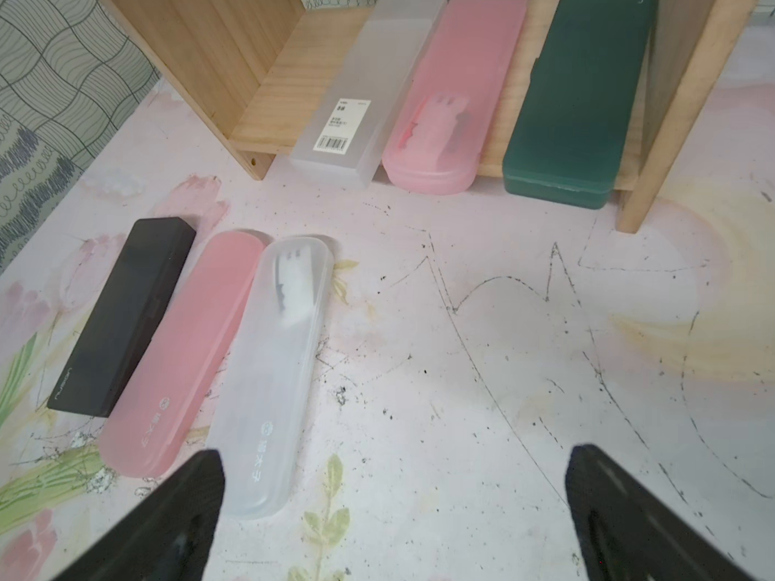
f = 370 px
the yellowish stain seen at <768, 330> distance from fingertips = 292 millimetres
the pink case seen at <148, 424> side relative to gripper (left/right) = left
the dark green case seen at <570, 131> in-plane gripper correction = right: 118 millimetres; up: 47 millimetres
